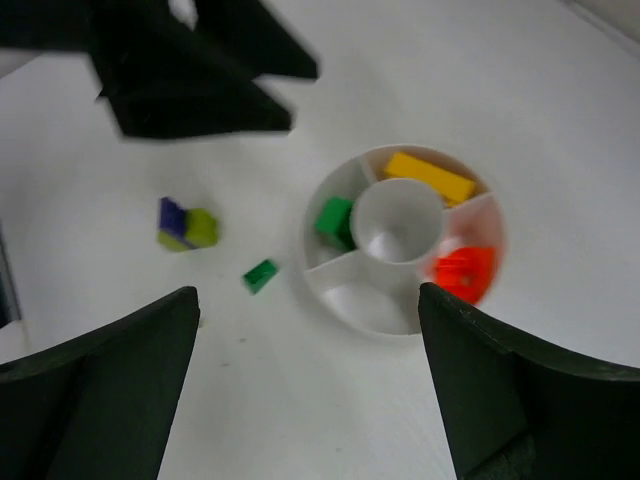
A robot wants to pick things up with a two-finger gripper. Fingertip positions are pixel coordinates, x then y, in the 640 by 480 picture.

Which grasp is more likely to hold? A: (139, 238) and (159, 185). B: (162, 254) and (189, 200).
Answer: B

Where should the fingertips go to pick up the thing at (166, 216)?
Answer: [[178, 263], [188, 189]]

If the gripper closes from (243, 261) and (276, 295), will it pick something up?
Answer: Yes

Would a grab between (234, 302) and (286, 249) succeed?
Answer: No

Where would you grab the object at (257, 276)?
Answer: [[248, 263], [273, 289]]

